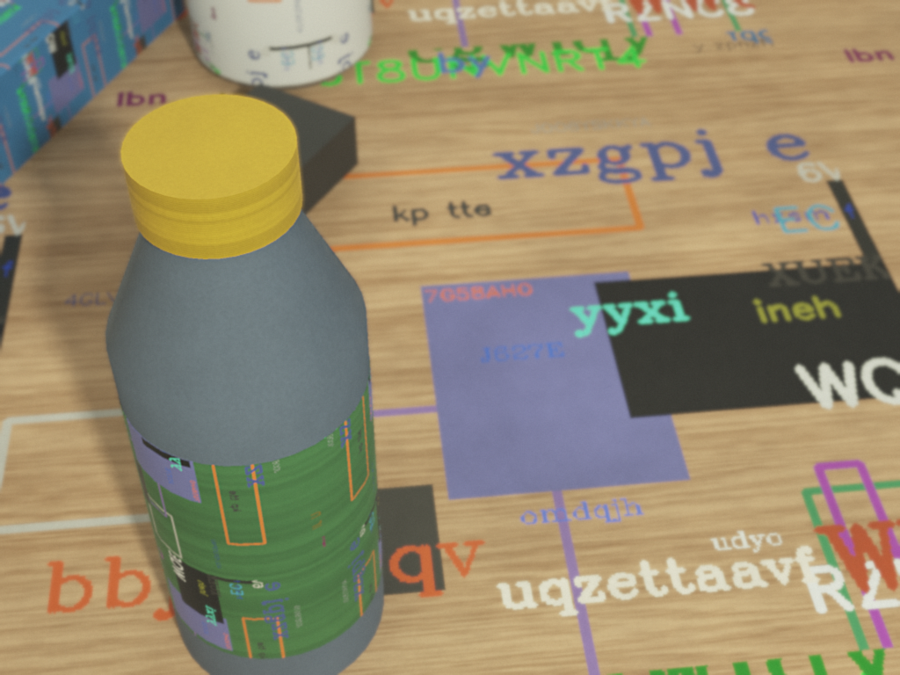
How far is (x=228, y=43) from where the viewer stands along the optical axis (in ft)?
1.526

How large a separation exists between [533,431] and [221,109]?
0.158 m

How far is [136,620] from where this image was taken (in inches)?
12.64

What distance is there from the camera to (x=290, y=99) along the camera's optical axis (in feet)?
1.449

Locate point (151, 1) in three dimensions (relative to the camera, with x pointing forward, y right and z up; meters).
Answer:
(0.492, -0.111, 0.125)

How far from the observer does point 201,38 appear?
18.68 inches

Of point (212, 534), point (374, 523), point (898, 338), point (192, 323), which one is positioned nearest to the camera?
point (192, 323)

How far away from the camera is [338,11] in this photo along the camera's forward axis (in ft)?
1.518

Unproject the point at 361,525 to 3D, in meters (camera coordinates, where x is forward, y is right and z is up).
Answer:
(0.284, -0.019, -0.040)

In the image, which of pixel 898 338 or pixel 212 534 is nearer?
pixel 212 534

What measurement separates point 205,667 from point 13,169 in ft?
0.682

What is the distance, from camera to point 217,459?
248mm

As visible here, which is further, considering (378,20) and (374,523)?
(378,20)

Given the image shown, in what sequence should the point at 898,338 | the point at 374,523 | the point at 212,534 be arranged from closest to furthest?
the point at 212,534 → the point at 374,523 → the point at 898,338

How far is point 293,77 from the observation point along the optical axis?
47.1cm

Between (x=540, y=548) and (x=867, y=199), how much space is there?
18.0 centimetres

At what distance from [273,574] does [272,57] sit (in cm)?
24.2

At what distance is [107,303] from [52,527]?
0.084m

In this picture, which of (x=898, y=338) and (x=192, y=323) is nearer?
(x=192, y=323)

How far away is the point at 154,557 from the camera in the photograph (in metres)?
0.334

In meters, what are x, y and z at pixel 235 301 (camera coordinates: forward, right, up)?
(0.232, -0.038, 0.006)

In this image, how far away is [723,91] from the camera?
47.9cm

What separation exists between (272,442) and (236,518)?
23 millimetres
